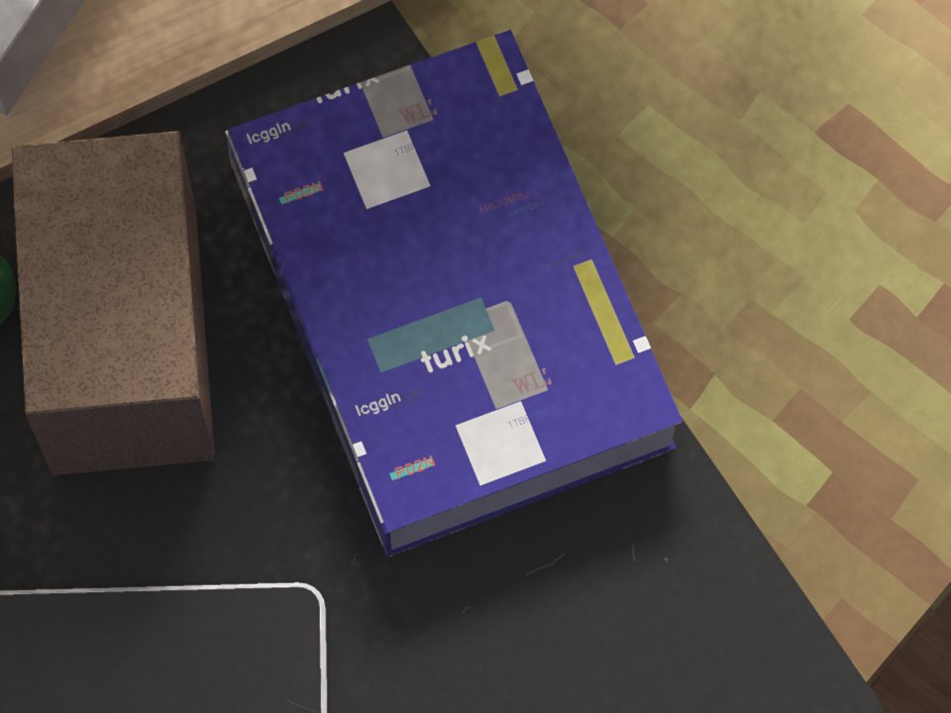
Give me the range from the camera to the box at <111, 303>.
around 1.094m
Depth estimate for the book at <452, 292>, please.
around 1.144m
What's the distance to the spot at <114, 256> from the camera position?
around 1.101m
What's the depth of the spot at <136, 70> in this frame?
around 1.199m
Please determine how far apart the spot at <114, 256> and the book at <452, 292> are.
around 0.136m
